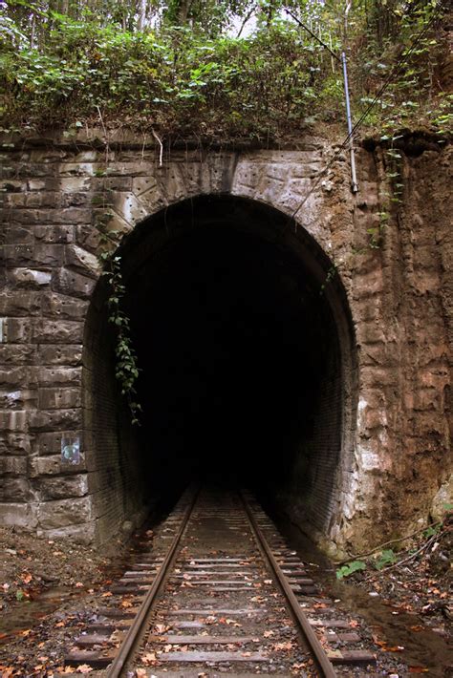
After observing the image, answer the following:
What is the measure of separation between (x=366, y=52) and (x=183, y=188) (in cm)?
372

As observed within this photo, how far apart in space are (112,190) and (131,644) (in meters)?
5.41

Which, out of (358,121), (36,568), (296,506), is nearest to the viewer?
(36,568)

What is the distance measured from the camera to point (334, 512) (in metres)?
7.20

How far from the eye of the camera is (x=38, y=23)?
333 inches

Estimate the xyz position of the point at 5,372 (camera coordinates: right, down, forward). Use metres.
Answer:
(-2.81, 0.43, 6.55)

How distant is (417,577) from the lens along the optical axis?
18.0ft

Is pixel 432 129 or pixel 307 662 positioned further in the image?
pixel 432 129

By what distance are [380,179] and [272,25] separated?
2.71 meters

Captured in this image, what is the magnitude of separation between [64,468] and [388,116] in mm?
6540

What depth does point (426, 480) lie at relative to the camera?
6547 millimetres

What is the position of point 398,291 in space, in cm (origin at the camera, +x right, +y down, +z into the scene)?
(231, -64, 693)

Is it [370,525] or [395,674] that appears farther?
[370,525]

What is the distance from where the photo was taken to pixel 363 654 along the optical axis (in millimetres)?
3604

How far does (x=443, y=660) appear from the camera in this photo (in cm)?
383

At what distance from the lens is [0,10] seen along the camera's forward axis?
736 centimetres

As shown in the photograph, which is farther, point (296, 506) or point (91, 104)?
point (296, 506)

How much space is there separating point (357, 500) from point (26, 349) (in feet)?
15.2

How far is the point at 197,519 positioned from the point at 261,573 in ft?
12.0

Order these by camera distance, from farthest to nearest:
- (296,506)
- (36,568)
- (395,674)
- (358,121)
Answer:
(296,506) > (358,121) > (36,568) > (395,674)

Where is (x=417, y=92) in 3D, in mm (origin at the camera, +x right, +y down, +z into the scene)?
(2741, -3551, 7398)

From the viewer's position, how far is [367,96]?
7609 mm

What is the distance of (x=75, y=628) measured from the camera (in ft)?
13.6
